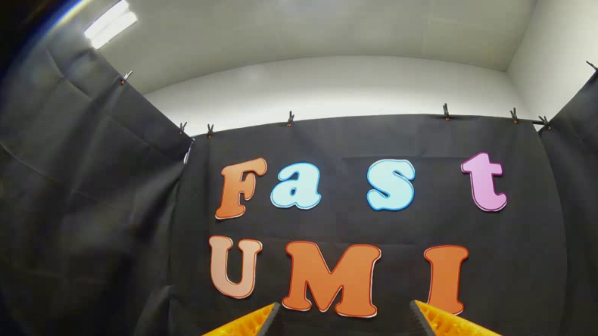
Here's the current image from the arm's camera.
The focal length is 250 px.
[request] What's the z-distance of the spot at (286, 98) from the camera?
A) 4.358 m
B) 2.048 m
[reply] B
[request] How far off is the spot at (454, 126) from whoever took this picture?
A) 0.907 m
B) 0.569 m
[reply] A
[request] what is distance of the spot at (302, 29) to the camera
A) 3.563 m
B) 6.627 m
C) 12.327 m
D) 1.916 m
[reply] D
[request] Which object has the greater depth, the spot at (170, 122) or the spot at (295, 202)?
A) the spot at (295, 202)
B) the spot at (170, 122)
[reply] B
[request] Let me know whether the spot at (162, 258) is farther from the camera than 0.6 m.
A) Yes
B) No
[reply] A
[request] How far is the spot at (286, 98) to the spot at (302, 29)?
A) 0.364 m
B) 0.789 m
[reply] B
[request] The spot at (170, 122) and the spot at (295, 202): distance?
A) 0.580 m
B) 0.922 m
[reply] B
